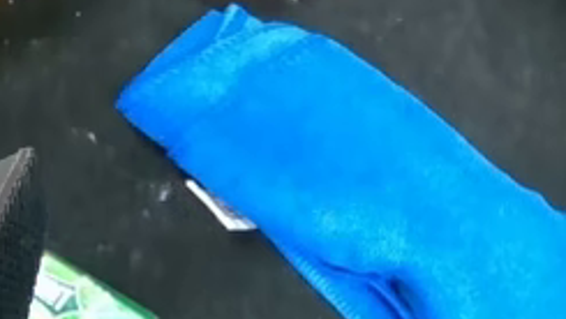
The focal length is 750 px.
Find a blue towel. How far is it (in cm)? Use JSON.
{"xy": [472, 280], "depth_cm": 26.0}
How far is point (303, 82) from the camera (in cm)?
29.1
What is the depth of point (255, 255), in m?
0.301
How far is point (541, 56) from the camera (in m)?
0.379
